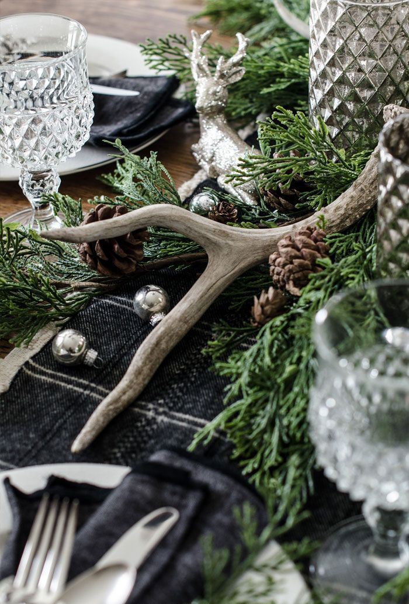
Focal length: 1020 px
Let me know the depth of the butter knife near (141, 538). A rough figure will do. Spell it out. Answer: Sixty-six centimetres.
Which is farther out, the black napkin near (137, 109) or the large pinecone near (113, 248)? Answer: The black napkin.
does the deer figurine sit closer to the lens than the reindeer antler near (210, 282) does Answer: No.
Compare the depth of the point at (183, 505) and the point at (332, 211); which is closer to the camera? Answer: The point at (183, 505).
Less than 100 centimetres between the lens and the point at (388, 234)? Answer: Yes.
Compute the depth of the point at (99, 271) in camera coordinates. A rough figure will do. Spell it out. Answer: Eighty-six centimetres.
Give me the direct distance from the black napkin near (137, 109) to the point at (388, 234). A rough figure will do. Spell it out. Answer: Forty-three centimetres.
